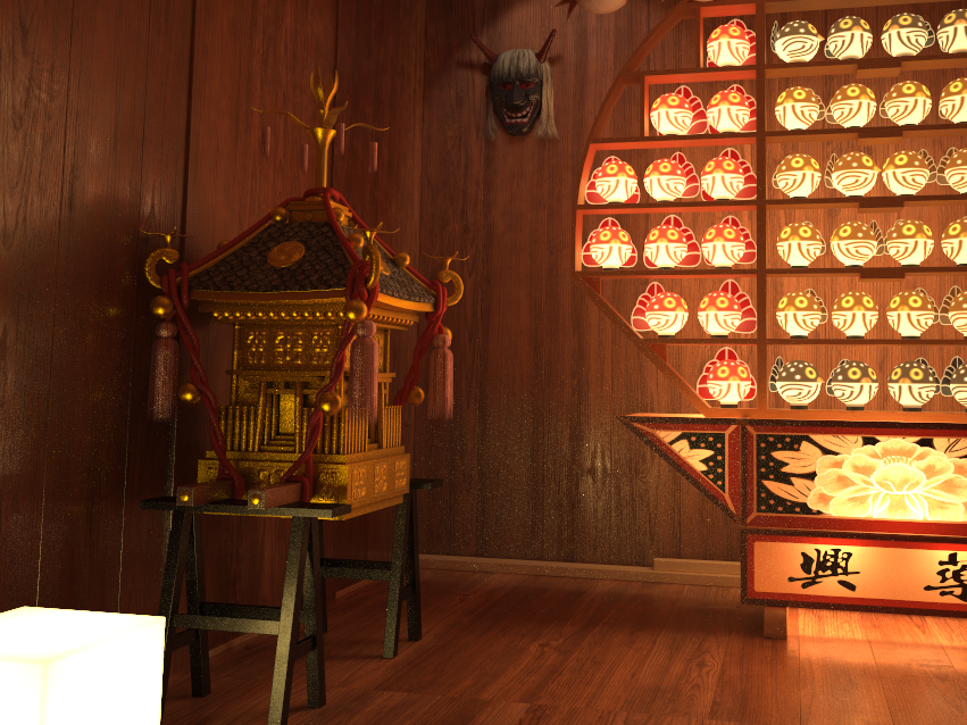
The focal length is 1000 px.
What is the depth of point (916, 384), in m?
3.013
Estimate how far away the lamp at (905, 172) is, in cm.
315.1
